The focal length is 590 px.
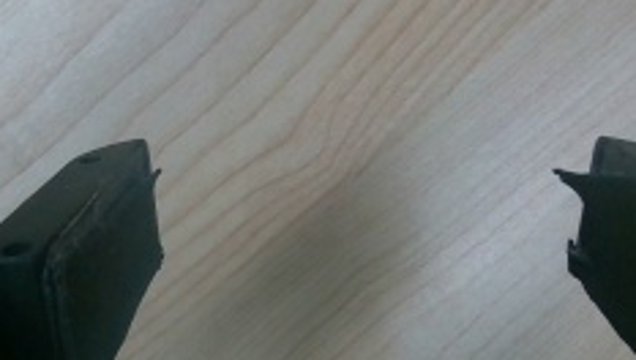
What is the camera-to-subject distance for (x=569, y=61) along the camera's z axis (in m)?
0.16

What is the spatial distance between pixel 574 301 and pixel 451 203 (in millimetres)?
43

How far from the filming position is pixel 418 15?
15.7 cm

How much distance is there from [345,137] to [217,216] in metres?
0.04

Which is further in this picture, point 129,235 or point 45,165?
point 45,165

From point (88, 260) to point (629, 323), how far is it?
0.268 feet

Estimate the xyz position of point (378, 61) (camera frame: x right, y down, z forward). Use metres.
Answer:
(0.016, -0.031, 0.156)

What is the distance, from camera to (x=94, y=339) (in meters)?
0.08

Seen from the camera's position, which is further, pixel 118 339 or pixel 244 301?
pixel 244 301

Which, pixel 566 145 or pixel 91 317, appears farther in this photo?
pixel 566 145

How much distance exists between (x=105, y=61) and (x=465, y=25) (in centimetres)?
9.4

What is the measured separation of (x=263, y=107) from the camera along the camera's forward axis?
6.03 inches

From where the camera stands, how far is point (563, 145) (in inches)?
6.22

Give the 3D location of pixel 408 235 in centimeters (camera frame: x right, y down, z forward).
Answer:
(2.4, 1.5, 15.4)

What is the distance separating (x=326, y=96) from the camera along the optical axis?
0.506 feet

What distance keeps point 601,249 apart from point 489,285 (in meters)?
0.06

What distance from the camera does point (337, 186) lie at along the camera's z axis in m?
0.15

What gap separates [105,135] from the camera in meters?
0.15

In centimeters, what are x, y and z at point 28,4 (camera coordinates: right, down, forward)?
(-7.2, -4.4, 15.0)

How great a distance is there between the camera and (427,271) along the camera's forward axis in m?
0.15

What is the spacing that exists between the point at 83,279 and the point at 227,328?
0.08 m
